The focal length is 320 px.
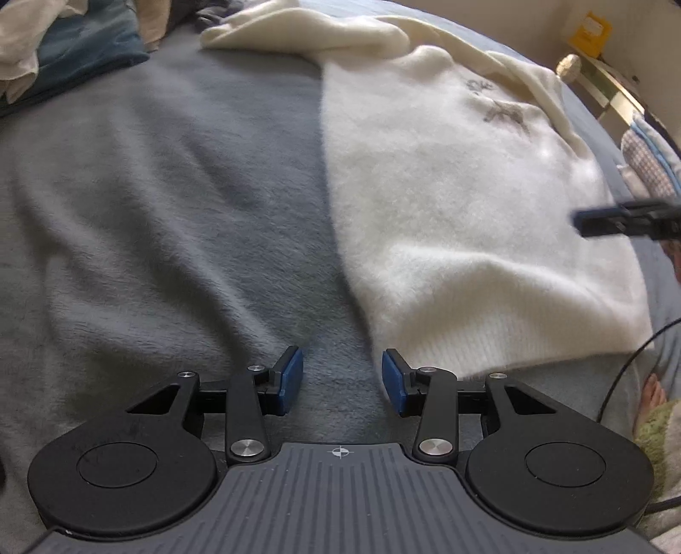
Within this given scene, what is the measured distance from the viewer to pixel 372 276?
0.196 meters

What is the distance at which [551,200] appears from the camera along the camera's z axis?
0.969ft

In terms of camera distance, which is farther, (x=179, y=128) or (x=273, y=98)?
(x=273, y=98)

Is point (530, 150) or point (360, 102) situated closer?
point (360, 102)

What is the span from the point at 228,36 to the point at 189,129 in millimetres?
180

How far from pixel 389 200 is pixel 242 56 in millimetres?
270

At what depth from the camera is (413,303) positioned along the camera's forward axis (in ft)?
0.615

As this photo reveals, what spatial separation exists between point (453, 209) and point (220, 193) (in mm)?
179

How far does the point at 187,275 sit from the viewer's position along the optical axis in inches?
6.55

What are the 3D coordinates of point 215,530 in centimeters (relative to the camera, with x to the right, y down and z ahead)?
(-2.1, 4.1, 3.8)

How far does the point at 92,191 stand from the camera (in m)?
0.178

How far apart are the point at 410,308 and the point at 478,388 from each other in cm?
9.9

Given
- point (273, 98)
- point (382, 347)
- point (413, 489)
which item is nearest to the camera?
point (413, 489)

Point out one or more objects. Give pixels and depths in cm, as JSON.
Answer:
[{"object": "cream-white fluffy sweater", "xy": [447, 204], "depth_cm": 24.5}, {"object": "small grey motif", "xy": [506, 113], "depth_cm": 36.1}, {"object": "grey bed blanket", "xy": [170, 191], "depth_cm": 19.3}]

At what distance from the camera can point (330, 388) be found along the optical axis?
0.160 metres

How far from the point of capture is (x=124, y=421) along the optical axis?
60 millimetres

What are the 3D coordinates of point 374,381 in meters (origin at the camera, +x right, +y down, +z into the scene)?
(0.018, 0.054, 0.167)

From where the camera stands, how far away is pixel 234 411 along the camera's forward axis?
0.074m
